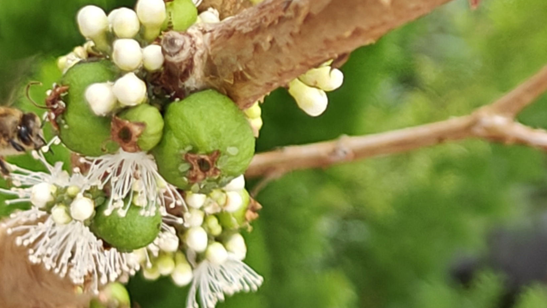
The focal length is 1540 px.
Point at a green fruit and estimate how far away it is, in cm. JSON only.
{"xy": [204, 142], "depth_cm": 16.0}
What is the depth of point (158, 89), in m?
0.168
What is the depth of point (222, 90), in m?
0.166
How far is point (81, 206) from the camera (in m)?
0.171
